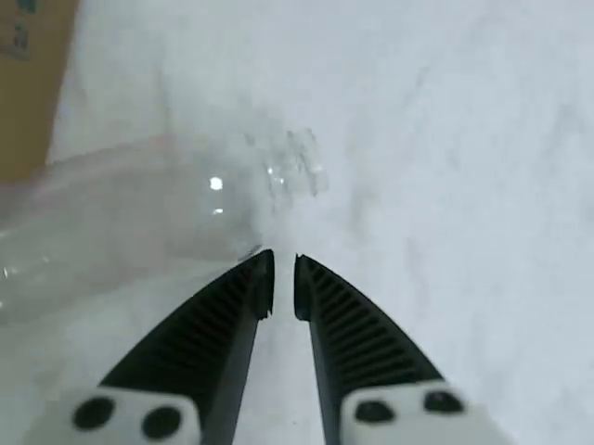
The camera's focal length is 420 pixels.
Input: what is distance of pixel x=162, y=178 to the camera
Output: About 0.147 meters.
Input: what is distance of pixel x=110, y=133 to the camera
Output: About 0.145 meters.
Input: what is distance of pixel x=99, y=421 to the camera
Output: About 0.070 meters.
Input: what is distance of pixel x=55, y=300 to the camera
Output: About 0.150 meters.
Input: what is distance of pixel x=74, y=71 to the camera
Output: About 0.142 meters.
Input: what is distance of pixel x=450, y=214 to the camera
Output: About 0.150 meters.
